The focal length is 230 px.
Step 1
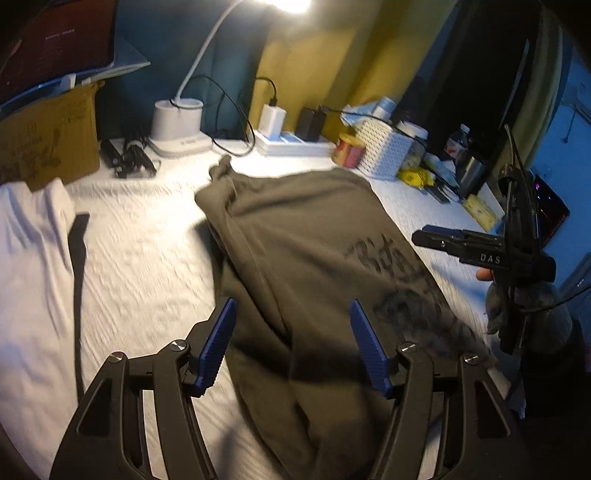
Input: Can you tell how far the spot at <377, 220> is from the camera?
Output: ~27.9 cm.
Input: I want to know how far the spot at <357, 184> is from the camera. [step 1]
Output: ~32.6 cm.
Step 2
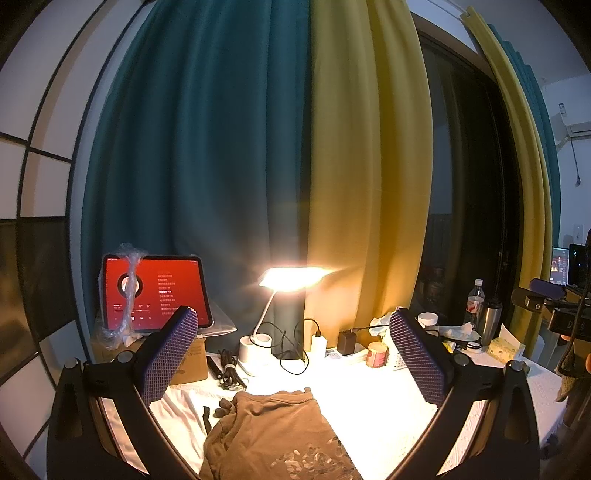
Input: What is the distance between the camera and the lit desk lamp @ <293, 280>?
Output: ~44.2 cm.
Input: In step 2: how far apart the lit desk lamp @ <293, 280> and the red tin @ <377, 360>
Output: ~35.8 cm.
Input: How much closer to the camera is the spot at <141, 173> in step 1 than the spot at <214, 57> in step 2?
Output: 17.9 cm.
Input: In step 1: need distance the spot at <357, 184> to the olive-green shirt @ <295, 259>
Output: ~19.1 cm.
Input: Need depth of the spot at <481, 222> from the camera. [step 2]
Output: ~89.3 cm.
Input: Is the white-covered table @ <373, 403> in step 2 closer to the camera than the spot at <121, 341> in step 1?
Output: No.
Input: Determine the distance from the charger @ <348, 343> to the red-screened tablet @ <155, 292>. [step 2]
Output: ~50.4 cm.
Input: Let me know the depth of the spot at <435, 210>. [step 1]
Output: ~44.6 cm.
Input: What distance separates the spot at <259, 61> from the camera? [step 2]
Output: ~38.7 cm.
